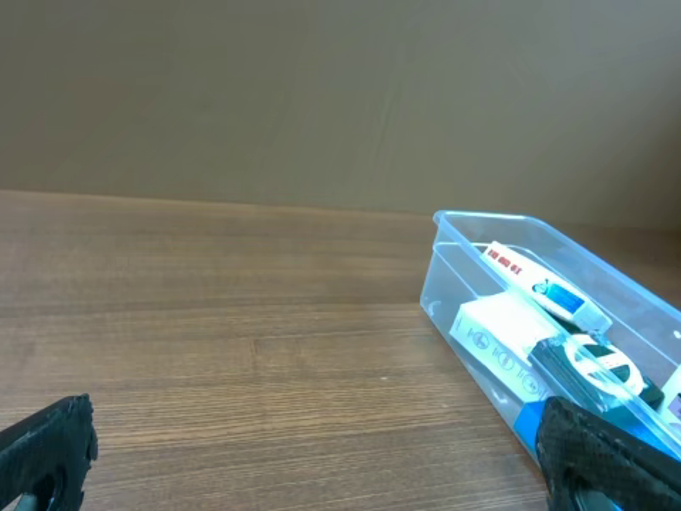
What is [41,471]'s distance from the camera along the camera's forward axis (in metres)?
0.076

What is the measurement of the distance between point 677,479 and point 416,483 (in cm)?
26.1

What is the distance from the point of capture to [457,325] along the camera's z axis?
414 millimetres

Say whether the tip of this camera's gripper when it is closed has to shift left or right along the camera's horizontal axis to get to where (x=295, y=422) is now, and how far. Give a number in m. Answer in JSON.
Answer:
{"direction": "left", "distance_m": 0.026}

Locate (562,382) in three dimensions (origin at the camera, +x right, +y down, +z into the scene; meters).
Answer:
(0.148, 0.085, 0.314)

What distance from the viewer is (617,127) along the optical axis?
2.369 ft

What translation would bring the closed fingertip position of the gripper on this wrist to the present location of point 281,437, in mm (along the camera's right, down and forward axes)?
(-34, 88, 210)

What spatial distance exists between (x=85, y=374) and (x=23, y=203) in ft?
0.970

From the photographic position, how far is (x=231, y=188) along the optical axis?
60.2 cm

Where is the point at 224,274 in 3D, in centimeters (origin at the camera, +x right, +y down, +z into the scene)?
(-11.8, 1.9, 46.3)

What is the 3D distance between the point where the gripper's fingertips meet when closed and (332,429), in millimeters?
241

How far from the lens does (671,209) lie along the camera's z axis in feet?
2.803

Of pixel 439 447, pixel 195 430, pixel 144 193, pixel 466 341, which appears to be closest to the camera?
pixel 195 430

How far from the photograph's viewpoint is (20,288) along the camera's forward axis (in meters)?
0.378

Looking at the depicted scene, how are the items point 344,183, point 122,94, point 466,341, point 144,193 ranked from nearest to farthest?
point 466,341 < point 122,94 < point 144,193 < point 344,183

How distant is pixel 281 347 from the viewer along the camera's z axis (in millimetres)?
385

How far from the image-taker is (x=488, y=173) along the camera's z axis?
0.704 meters

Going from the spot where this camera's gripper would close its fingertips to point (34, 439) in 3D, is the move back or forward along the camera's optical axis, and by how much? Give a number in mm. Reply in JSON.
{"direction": "back", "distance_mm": 21}

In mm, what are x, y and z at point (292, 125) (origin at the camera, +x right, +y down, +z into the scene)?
(-61, -164, 581)

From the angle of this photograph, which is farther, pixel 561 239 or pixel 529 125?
pixel 529 125

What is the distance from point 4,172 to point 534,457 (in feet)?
1.992

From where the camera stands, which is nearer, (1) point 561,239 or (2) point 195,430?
(2) point 195,430

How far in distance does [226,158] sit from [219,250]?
0.469 ft

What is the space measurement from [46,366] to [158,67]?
0.346 meters

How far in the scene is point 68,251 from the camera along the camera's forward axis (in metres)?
0.439

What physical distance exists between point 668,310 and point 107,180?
589mm

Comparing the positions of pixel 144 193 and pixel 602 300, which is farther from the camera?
pixel 144 193
